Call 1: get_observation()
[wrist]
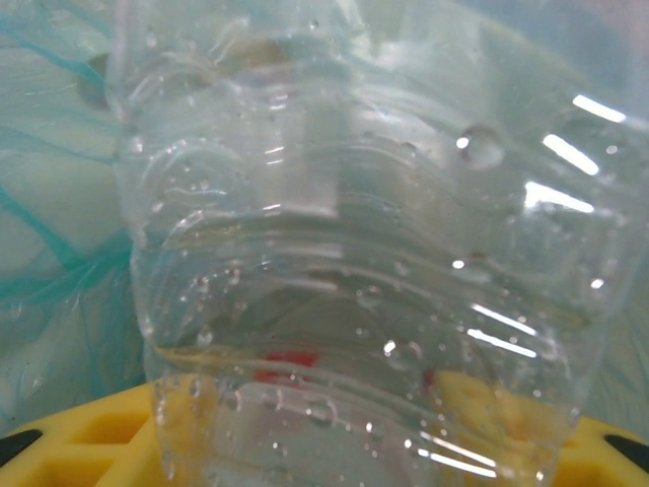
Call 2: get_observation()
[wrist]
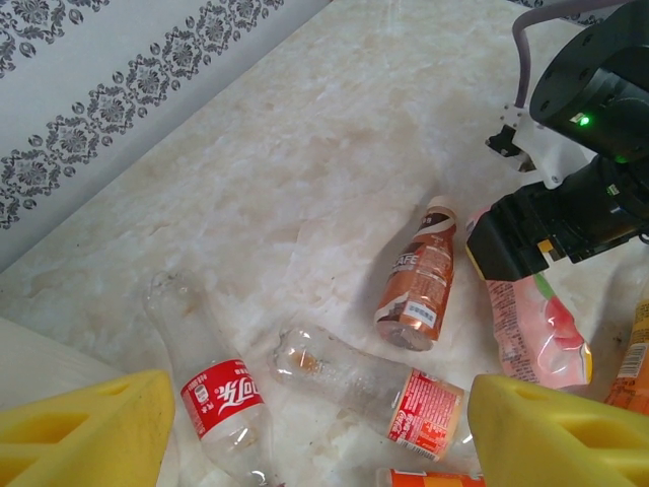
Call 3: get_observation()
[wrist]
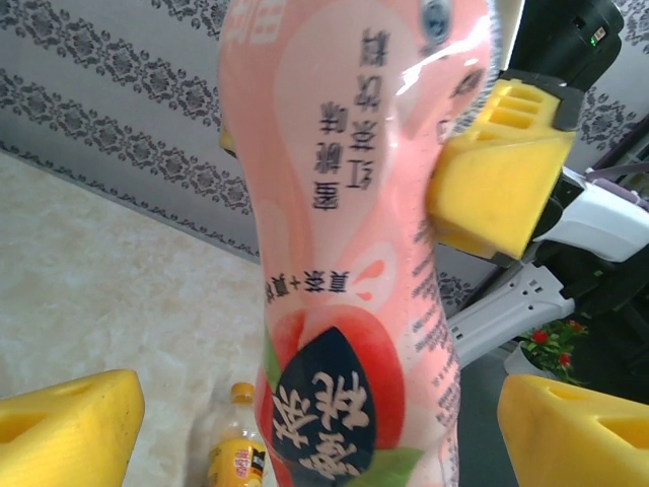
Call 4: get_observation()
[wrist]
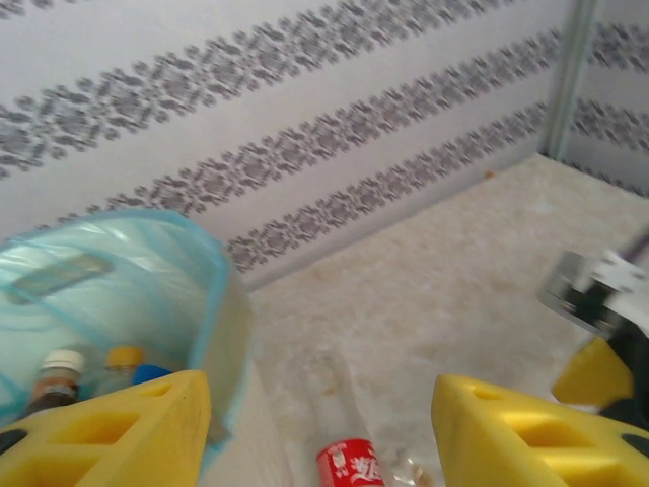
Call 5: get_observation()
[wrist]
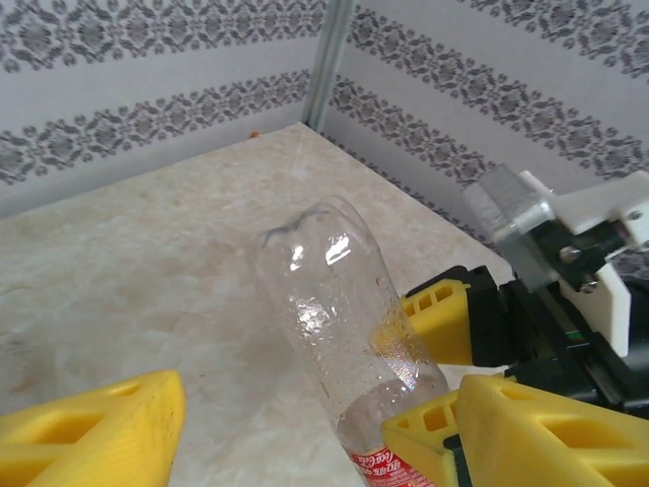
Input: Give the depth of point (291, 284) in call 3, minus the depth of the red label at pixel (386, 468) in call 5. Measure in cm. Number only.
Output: -10.4
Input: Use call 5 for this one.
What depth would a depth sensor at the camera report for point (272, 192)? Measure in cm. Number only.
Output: 66.1
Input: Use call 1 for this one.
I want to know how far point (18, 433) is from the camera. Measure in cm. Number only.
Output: 6.3
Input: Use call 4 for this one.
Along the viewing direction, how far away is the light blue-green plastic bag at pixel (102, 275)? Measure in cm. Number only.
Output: 34.6
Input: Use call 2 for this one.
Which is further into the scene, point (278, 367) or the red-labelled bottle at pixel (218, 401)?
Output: point (278, 367)
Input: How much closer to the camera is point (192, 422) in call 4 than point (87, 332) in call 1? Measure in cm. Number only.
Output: 11.2
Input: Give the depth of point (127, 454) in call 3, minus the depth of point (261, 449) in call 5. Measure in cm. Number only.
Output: -29.0
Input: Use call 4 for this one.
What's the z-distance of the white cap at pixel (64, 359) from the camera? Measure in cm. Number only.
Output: 36.2
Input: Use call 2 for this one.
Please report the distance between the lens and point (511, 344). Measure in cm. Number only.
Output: 33.1
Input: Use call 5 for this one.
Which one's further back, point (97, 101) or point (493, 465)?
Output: point (97, 101)
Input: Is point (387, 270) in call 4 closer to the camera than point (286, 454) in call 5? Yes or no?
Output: no
